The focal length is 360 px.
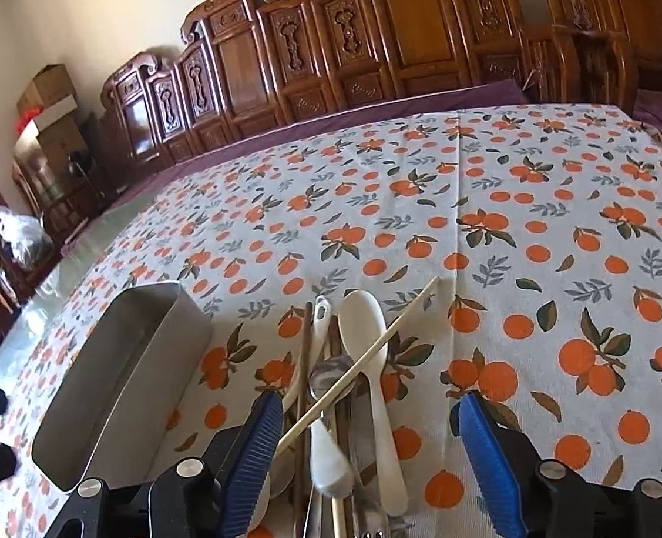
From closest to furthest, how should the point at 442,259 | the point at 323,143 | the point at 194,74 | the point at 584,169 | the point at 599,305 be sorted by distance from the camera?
the point at 599,305, the point at 442,259, the point at 584,169, the point at 323,143, the point at 194,74

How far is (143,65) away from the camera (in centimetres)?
141.1

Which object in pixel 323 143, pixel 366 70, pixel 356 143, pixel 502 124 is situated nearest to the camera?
pixel 502 124

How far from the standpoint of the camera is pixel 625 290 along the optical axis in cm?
19.6

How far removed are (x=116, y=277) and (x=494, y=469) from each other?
2.006 feet

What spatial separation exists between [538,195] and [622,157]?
6.27 inches

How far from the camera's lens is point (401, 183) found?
410 millimetres

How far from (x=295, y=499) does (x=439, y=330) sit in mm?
144

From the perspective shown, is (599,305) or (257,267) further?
(257,267)

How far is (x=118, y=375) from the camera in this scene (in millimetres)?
325

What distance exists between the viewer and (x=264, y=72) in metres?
1.27

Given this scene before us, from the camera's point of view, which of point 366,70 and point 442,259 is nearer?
point 442,259

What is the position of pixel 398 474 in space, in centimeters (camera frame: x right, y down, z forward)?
(3.4, 10.7, 16.5)

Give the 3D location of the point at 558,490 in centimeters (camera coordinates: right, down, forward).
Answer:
(4.9, 4.8, 5.7)

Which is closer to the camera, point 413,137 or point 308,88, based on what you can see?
point 413,137

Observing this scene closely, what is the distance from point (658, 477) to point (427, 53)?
1256mm

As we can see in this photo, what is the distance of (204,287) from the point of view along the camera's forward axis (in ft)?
1.27

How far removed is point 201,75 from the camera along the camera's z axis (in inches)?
53.59

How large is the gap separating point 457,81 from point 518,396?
3.791ft

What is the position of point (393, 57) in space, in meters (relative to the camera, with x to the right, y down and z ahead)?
(0.190, -0.731, 1.080)

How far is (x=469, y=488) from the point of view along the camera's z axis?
14.9 centimetres

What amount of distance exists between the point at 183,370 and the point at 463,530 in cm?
24.1

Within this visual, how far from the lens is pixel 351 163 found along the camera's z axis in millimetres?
502
